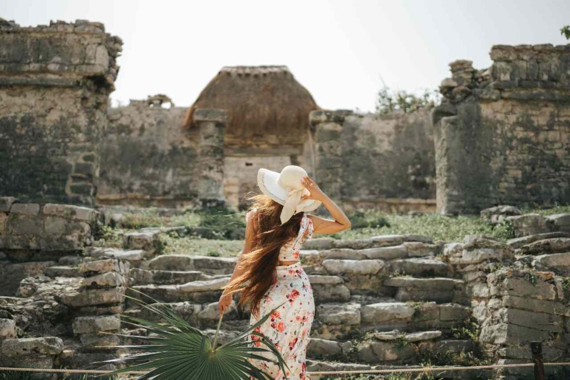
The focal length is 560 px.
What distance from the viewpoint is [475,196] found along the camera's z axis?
11273 millimetres

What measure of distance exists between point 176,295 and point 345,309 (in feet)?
6.23

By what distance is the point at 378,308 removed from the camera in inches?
242

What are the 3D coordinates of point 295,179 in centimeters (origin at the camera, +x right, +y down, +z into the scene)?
(8, -8, 385)

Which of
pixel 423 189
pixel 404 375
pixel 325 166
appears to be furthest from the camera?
pixel 423 189

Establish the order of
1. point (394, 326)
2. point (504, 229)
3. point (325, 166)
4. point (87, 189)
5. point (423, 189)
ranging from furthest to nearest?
point (423, 189), point (325, 166), point (87, 189), point (504, 229), point (394, 326)

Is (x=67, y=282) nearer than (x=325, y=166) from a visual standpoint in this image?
Yes

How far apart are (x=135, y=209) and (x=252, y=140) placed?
460 cm

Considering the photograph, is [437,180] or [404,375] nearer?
[404,375]

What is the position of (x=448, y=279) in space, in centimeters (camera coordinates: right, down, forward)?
(197, 108, 670)

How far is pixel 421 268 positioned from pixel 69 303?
414 cm

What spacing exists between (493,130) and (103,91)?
7.93 m

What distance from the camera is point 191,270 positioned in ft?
23.3

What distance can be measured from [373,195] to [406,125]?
2.39 metres

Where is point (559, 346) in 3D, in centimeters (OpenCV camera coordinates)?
(270, 154, 548)

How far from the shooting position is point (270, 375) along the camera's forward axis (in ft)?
11.6

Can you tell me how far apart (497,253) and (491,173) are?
5.30 meters

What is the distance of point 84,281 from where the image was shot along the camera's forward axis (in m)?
5.93

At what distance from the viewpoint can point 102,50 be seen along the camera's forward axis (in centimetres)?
1076

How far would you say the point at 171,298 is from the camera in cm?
627

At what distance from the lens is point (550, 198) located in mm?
11352

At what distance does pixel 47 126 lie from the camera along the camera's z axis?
10609 mm

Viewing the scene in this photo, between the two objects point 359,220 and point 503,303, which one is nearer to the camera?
point 503,303
